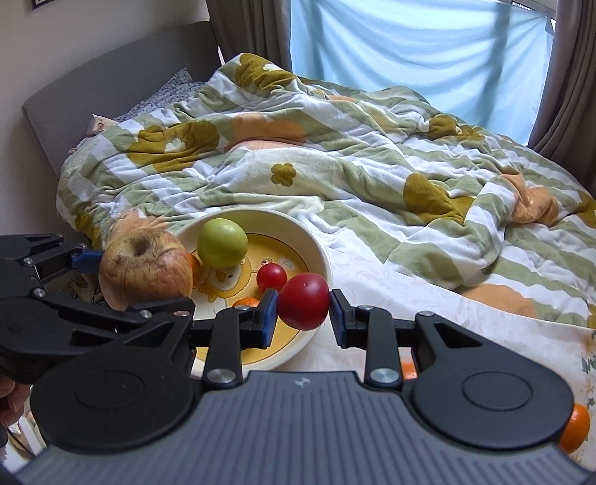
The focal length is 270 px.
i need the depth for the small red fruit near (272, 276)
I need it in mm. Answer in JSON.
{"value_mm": 259}

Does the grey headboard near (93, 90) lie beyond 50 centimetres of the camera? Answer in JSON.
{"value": true}

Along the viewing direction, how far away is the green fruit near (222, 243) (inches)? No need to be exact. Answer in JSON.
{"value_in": 11}

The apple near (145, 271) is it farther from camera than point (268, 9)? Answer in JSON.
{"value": false}

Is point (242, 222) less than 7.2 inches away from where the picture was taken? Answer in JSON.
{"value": false}

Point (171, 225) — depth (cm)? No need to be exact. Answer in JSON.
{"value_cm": 62}

